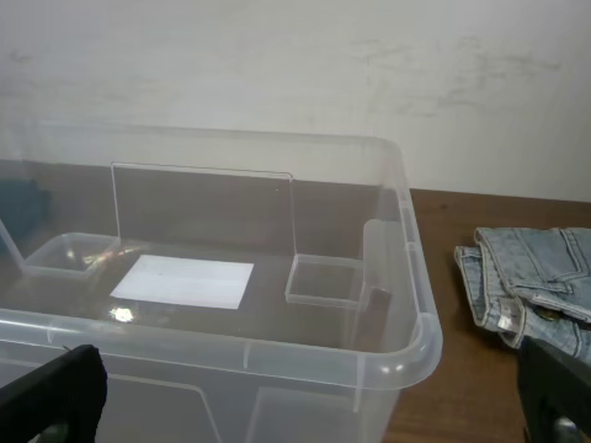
From this vantage point, how far off is the spot at pixel (277, 234), in inches? Answer in JSON.
Answer: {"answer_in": 17.0}
please estimate depth for the spot at pixel (388, 192)
Give it in inches. Answer in JSON.
Answer: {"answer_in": 12.9}
So how far away from us is the spot at pixel (356, 327) in this picture, in inches? Answer in JSON.
Answer: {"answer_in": 13.5}
distance from camera to the spot at pixel (573, 323), in inches? Answer in JSON.
Answer: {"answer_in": 11.5}
Checking: how far is the spot at pixel (478, 97) from my camera right now, in inches? Answer in JSON.
Answer: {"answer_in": 21.1}
